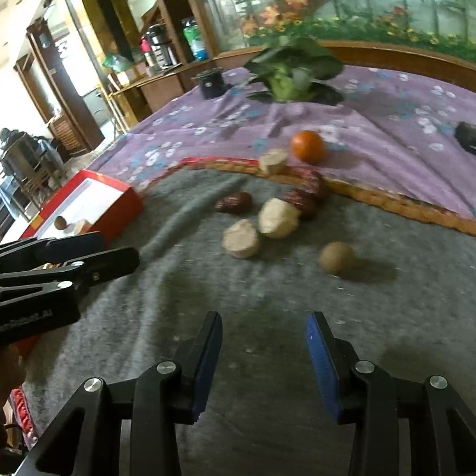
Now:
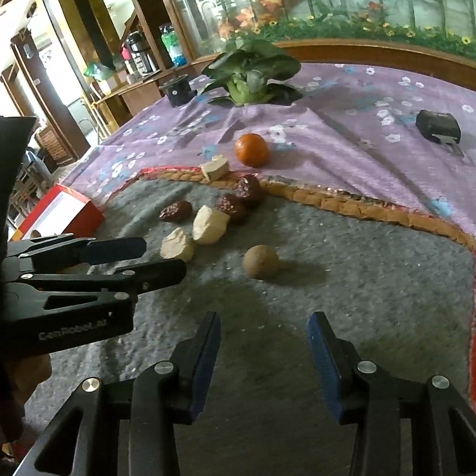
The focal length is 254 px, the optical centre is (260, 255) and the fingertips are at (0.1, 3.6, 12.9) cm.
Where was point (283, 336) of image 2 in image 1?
[360, 331]
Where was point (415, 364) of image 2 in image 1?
[473, 355]
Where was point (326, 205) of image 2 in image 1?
[390, 207]
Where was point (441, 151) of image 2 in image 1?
out of view
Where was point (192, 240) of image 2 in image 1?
[259, 233]
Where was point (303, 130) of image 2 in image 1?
[358, 131]
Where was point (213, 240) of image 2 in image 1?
[285, 234]
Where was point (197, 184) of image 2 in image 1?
[253, 177]
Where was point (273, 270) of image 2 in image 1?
[349, 267]
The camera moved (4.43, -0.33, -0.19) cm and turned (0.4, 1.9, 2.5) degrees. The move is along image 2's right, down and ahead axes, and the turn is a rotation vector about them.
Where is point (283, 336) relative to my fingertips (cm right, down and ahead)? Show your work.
Match in image 1: (360, 331)
Lens distortion: too large to triangulate
Depth ≈ 14.1 cm
Right of the camera = (x − centre x) × depth / focal length = (283 − 260) × 14.1 / 254 = 1.3 cm
Down from the camera = (y − centre y) × depth / focal length = (336 − 255) × 14.1 / 254 = 4.5 cm
From the fingertips = (right, down, depth) − fingertips = (1.3, 4.5, 14.1) − (0.1, 3.6, 12.9) = (1.2, 0.9, 1.2) cm
If I closed now, would that point be between the fingertips? maybe
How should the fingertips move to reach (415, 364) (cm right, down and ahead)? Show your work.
Match in image 1: (473, 355)
Lens distortion: too large to triangulate
Depth ≈ 11.0 cm
Right of the camera ≈ 8.4 cm
Down from the camera ≈ 5.9 cm
From the fingertips = (right, down, depth) − fingertips = (8.4, 5.9, 11.0) − (0.1, 3.6, 12.9) = (8.3, 2.3, -1.9) cm
If I closed now, would that point be between the fingertips? no
